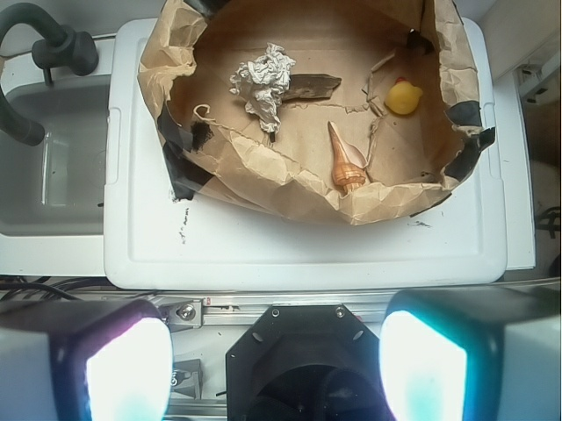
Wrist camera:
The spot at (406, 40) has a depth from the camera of 11.2 inches.
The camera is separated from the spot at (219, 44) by 11.6 inches.
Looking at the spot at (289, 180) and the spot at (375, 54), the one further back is the spot at (375, 54).
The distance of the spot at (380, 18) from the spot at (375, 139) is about 4.7 inches.
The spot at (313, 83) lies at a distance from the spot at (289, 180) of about 6.1 inches.
